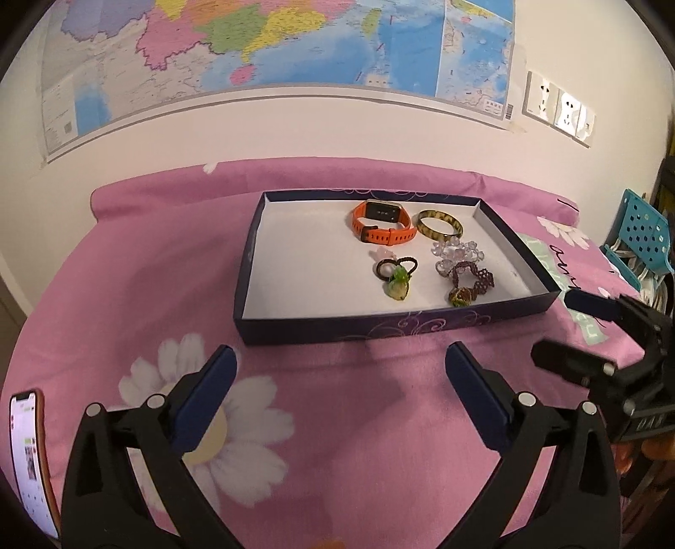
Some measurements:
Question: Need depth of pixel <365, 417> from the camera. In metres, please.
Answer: 0.14 m

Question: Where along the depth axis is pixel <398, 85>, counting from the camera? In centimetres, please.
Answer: 29 cm

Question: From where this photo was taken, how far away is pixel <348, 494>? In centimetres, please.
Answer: 10 cm

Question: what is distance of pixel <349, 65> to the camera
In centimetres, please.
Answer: 27 cm

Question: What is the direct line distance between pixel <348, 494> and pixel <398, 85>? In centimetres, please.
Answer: 43 cm

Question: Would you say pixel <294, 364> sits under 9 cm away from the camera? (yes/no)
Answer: no

